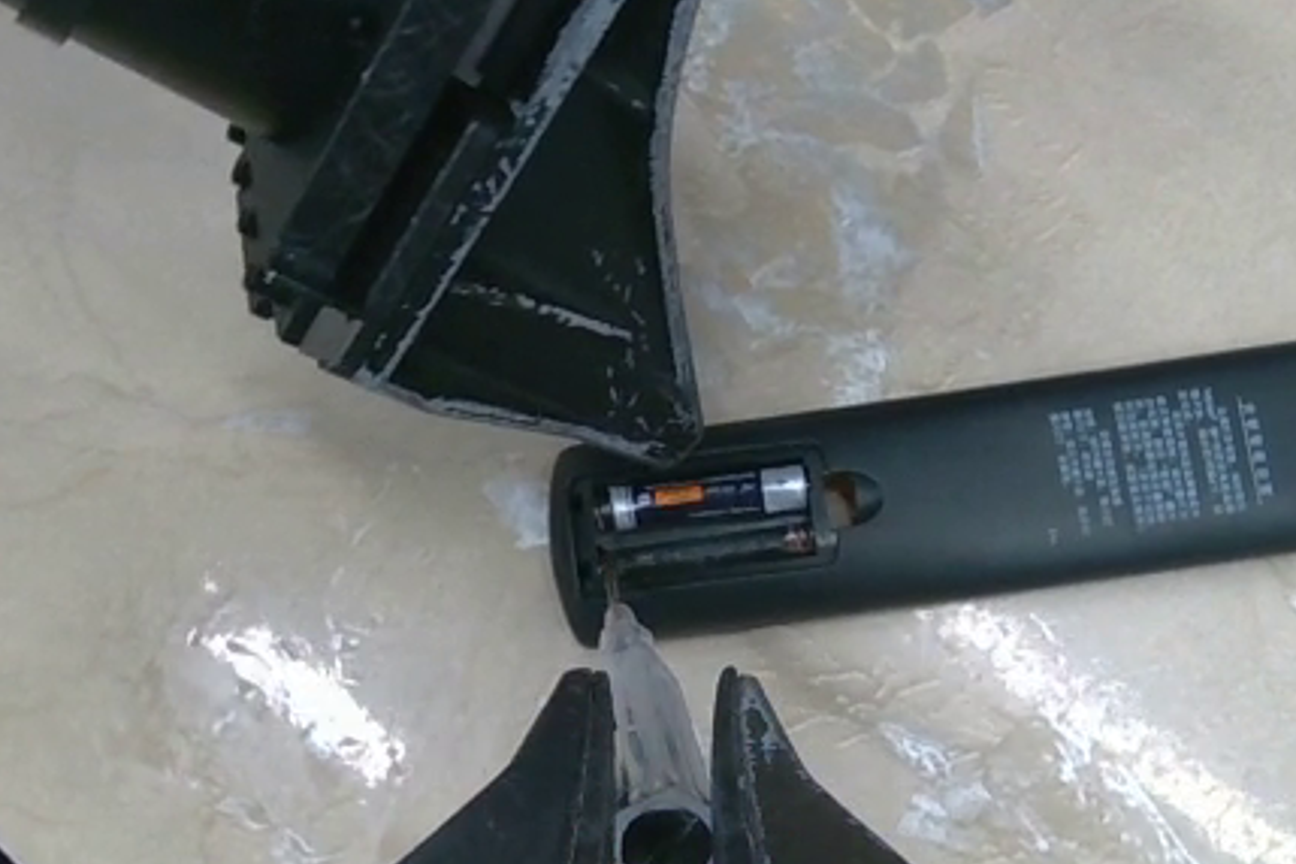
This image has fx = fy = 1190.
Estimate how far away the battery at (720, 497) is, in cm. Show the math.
Actual size ≈ 4.6 cm
Endpoints: (599, 513), (808, 487)
Apparent size = sqrt((808 - 599)^2 + (513 - 487)^2) = 211 px
Depth = focal length * actual size / apparent size = 1190 * 4.6 / 211 = 25.9 cm
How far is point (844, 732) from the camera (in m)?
0.267
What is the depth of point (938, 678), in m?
0.267
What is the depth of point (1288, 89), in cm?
27.9
